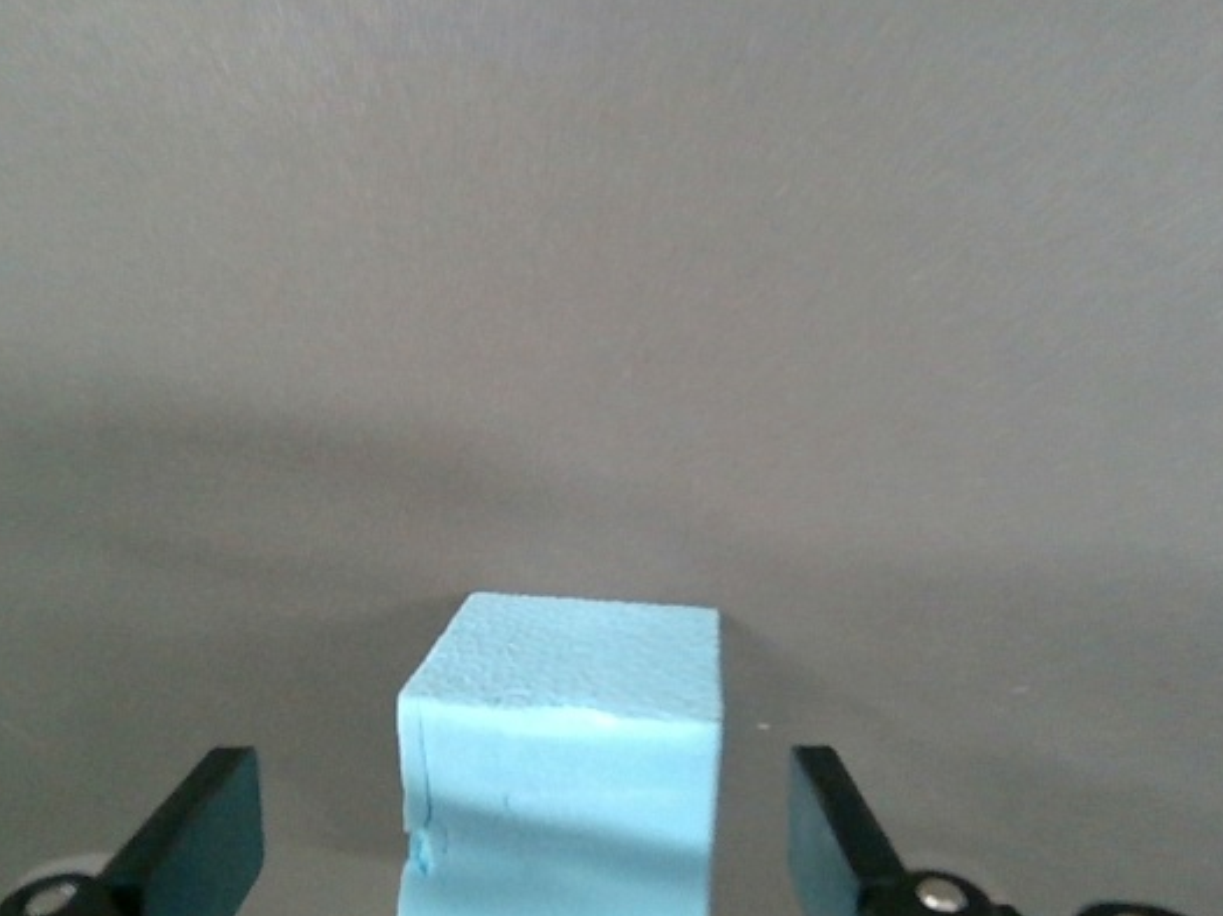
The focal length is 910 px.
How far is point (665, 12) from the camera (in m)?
0.188
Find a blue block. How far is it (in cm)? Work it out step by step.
Location: (555, 719)
Opposite edges: (405, 797), (712, 813)
Size in the image = √((712 − 405)² + (813 − 797)²) = 307 px
True size ≈ 5.3 cm
Depth = focal length × true size / size in the image = 910 × 5.3 / 307 = 15.7 cm
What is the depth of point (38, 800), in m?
0.240
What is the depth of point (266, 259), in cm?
20.7
